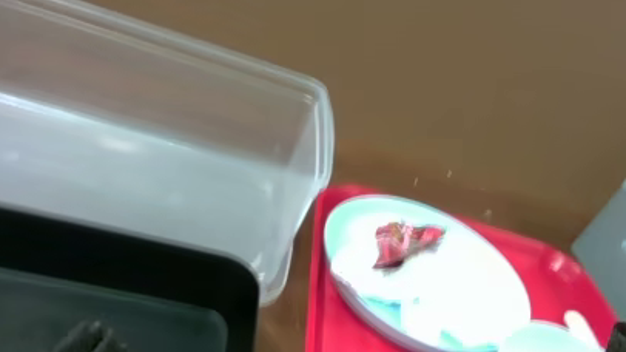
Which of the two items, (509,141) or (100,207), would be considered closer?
(100,207)

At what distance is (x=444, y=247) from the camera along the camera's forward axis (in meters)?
0.46

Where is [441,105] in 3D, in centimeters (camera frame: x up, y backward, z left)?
(8.7, -60.8, -16.0)

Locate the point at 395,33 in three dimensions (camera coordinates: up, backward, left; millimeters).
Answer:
(163, -564, -95)

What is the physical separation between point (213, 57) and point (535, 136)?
0.43 meters

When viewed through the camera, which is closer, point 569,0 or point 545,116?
point 569,0

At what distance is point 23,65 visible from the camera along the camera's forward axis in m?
0.44

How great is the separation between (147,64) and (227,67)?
0.07 meters

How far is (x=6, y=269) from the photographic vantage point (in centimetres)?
30.8

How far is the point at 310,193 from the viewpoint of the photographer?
301 millimetres

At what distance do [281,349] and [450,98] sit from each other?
39.9 cm

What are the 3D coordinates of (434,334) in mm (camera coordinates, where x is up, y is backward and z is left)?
(-117, -364, -90)

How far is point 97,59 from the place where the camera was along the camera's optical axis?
441 mm

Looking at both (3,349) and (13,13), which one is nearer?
(3,349)

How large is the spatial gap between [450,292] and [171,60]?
308mm

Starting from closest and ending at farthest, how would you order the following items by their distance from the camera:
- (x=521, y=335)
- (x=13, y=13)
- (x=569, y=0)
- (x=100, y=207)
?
(x=521, y=335), (x=100, y=207), (x=13, y=13), (x=569, y=0)

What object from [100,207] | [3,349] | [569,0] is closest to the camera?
[3,349]

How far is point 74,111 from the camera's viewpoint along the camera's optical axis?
464mm

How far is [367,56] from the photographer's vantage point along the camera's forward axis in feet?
1.89

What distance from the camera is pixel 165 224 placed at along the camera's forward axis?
1.211 feet

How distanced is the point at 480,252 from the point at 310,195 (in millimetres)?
232

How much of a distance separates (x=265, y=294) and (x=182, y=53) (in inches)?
8.60

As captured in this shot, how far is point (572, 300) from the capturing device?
0.47m
